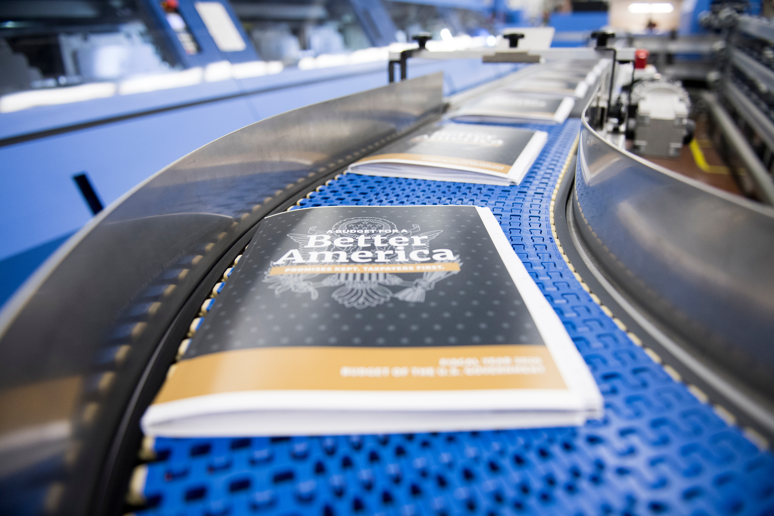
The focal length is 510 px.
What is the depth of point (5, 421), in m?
0.22
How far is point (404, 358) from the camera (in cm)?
28.7
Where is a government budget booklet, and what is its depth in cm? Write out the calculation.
Pixel: (377, 332)
Opposite edges: (188, 345), (559, 323)
Size in pixels = sqrt((559 - 188)**2 + (345 - 323)**2) = 372 px
Actual size ~ 22.0 cm
Distance = focal length * actual size / size in pixels = 510 * 22.0 / 372 = 30.2 cm
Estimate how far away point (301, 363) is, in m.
0.28
